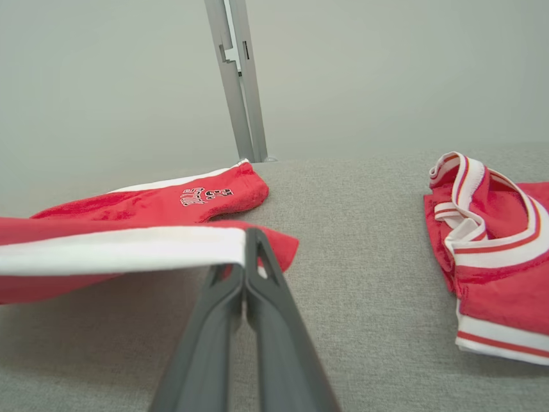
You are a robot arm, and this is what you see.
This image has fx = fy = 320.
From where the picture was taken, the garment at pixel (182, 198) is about 360 millimeters away.
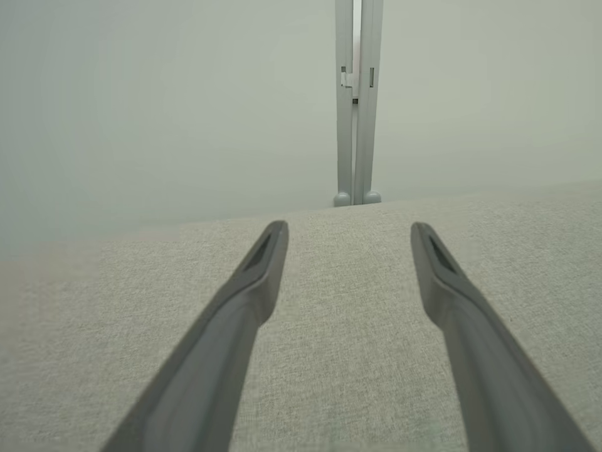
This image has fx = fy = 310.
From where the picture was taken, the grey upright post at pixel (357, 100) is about 584 millimeters away.
